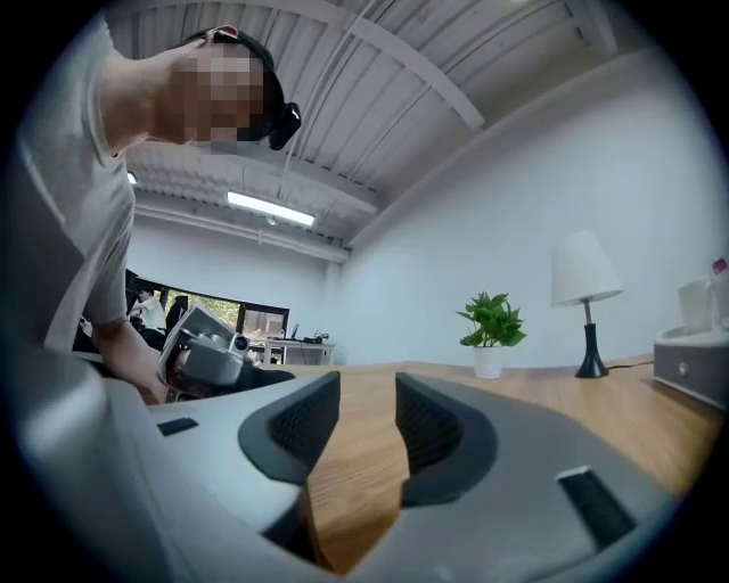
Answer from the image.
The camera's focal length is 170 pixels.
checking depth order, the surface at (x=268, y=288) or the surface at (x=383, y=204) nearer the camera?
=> The surface at (x=383, y=204)
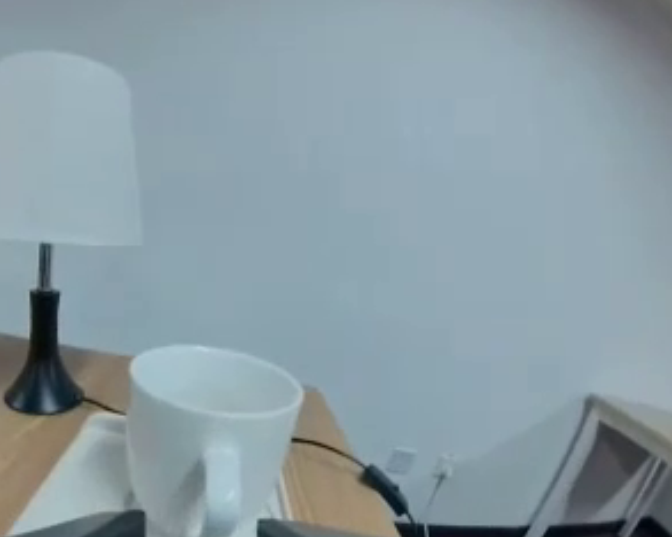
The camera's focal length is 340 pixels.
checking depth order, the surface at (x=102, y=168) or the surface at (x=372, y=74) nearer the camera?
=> The surface at (x=102, y=168)
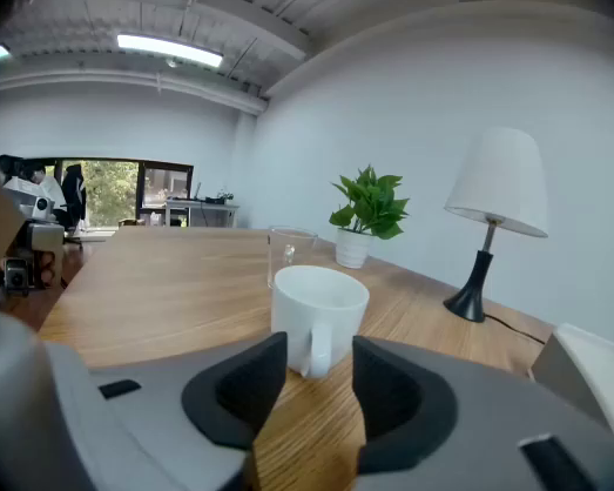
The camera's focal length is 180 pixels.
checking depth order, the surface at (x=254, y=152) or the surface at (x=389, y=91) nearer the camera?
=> The surface at (x=389, y=91)
